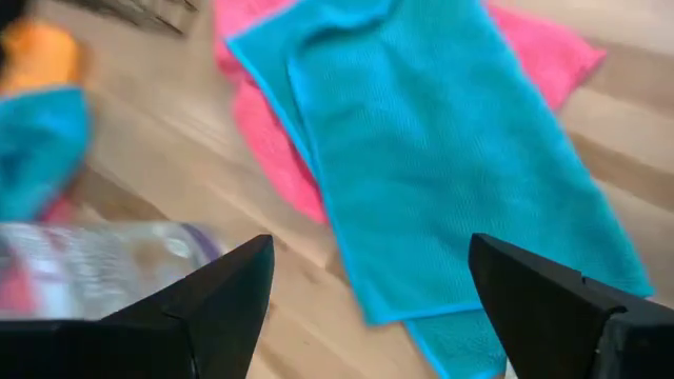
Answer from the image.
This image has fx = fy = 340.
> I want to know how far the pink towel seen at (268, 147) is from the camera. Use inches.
about 9.4in
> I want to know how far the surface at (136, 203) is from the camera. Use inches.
about 12.2in
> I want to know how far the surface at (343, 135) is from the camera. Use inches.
about 8.6in
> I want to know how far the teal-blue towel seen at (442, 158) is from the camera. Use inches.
about 7.6in
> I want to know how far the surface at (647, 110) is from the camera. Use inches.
about 7.3in
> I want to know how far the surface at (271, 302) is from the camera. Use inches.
about 10.0in
